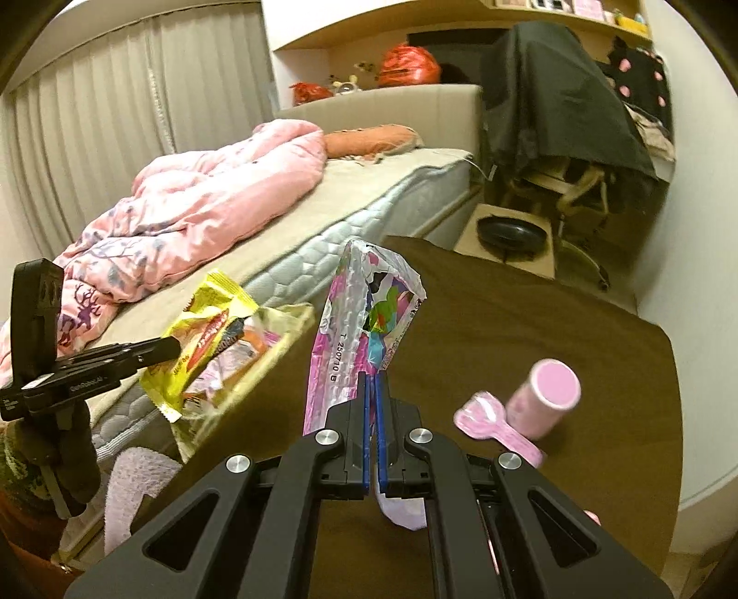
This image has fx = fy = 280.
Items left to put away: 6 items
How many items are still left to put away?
There are 6 items left to put away.
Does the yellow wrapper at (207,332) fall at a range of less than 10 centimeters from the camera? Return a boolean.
false
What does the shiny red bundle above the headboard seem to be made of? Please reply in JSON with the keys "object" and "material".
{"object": "shiny red bundle", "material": "plastic"}
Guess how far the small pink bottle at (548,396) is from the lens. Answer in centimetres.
19.2 centimeters
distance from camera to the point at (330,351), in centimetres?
12.6 centimeters
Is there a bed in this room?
Yes, there is a bed on the left side of the room.
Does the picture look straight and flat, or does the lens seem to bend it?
The lens seems to bend it, with a wide-angle curve and dark rounded corners.
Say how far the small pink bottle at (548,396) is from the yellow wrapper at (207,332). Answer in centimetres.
28.3 centimeters
